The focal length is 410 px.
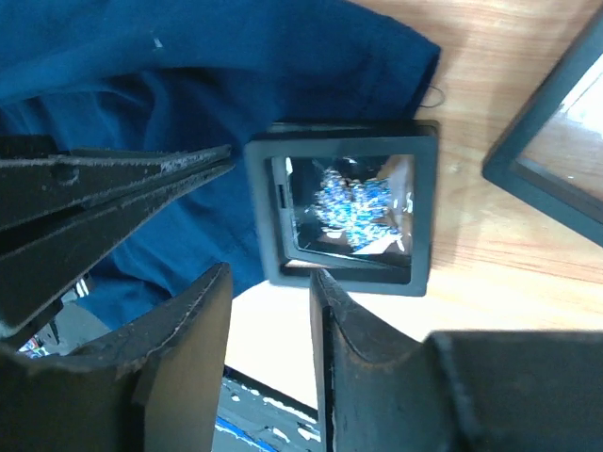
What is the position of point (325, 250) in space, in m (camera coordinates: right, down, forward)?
(0.011, 0.011, 0.185)

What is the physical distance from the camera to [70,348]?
434 millimetres

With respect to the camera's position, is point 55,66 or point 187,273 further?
point 187,273

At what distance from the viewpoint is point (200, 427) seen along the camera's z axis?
10.2 centimetres

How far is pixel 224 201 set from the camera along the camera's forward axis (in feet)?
0.721

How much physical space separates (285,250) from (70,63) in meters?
0.141

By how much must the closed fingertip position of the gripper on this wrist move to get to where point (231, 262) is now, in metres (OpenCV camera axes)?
(-0.029, 0.004, 0.085)

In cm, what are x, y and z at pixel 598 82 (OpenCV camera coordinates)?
(9.1, -4.4, 12.6)

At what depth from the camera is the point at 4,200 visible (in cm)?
11.5

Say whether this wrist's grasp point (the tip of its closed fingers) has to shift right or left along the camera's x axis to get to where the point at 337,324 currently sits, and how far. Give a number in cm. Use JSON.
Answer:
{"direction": "right", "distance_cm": 2.0}

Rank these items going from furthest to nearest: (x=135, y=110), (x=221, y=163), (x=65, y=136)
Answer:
(x=65, y=136), (x=135, y=110), (x=221, y=163)

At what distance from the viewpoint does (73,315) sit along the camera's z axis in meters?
0.398

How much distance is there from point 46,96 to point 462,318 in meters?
0.277

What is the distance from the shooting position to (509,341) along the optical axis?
34 millimetres

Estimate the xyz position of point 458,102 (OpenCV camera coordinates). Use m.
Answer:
(0.056, -0.045, 0.147)

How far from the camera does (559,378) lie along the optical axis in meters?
0.032

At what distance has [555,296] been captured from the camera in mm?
163

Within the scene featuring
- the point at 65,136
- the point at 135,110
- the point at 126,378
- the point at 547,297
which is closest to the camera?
the point at 126,378

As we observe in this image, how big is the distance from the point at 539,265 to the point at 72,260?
0.174m

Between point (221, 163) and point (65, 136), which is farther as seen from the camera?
point (65, 136)

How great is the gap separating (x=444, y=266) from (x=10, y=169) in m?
0.167

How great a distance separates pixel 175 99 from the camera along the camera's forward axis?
0.190 m

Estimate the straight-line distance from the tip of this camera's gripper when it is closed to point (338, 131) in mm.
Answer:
59

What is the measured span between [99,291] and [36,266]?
0.638 feet

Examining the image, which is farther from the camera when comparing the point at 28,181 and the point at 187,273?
the point at 187,273

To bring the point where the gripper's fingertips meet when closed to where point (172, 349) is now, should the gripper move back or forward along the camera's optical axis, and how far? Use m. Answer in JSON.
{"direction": "back", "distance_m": 0.072}

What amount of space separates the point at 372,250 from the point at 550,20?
0.100 metres
